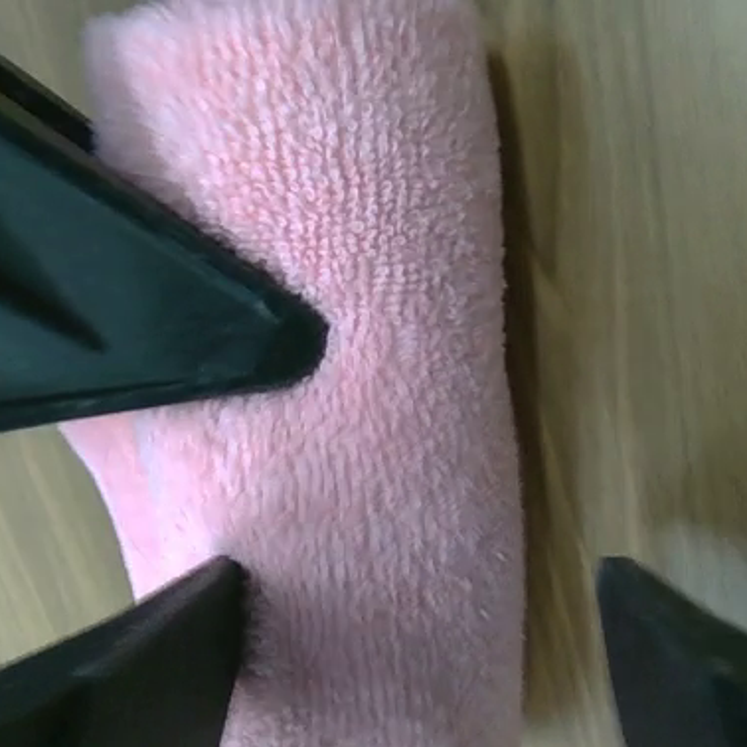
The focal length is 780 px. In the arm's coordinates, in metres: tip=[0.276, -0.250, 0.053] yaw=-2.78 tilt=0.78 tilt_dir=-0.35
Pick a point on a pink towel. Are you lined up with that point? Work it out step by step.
Pink towel: at (319, 129)
Going straight down, the gripper lands at: (423, 569)
Error right in the image ~ -0.014 m
Error up in the image ~ 0.078 m
Image right, in the arm's axes = (cos(yaw), sin(yaw)) = (cos(-2.78), sin(-2.78)) = (-0.935, -0.354)
Image up, in the arm's axes = (-sin(yaw), cos(yaw)) = (0.354, -0.935)
Move = error right * image right + error up * image up = -0.014 * (-0.935, -0.354) + 0.078 * (0.354, -0.935) = (0.041, -0.068) m
New position = tip + move = (0.276, -0.250) + (0.041, -0.068) = (0.317, -0.318) m
Length of the move = sqrt(0.041**2 + (-0.068)**2) = 0.079 m
Lined up (within 0.02 m)? 0.079 >= 0.02, so no
